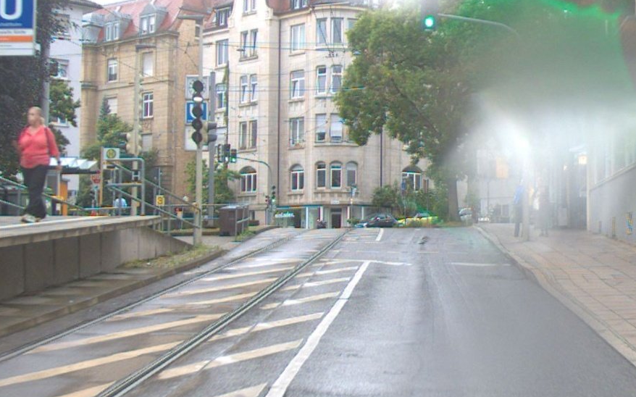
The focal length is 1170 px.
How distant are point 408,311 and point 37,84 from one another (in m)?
30.5

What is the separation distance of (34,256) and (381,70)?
56.3m

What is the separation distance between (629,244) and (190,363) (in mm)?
19013

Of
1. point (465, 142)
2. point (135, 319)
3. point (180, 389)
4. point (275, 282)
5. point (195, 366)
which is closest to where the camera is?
point (180, 389)

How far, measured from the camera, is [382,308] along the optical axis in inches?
562

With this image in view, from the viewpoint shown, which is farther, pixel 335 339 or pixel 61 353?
pixel 335 339

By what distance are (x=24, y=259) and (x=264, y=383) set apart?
7.33 m

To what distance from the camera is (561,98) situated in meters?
36.3

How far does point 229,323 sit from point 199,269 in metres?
8.82

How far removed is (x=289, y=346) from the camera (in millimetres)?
10551

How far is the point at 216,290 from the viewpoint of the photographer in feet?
53.6

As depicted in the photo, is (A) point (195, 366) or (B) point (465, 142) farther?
(B) point (465, 142)

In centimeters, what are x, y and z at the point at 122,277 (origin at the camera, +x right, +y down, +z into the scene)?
(-280, 109, 1746)

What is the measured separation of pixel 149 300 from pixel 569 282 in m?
6.69

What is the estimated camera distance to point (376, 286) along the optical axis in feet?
57.5

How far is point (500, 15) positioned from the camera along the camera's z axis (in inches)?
1437

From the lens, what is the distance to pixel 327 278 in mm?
18397

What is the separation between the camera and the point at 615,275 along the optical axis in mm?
18853

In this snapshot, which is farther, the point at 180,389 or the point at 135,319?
the point at 135,319

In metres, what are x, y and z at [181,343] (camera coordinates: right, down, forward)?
(-1.22, 1.25, 10.84)

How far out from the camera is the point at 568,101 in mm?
36416

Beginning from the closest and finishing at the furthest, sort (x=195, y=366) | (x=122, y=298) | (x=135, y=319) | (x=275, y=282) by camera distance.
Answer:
(x=195, y=366)
(x=135, y=319)
(x=122, y=298)
(x=275, y=282)

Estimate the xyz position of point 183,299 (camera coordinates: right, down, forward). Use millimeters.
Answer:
(-1679, 1218, 15155)
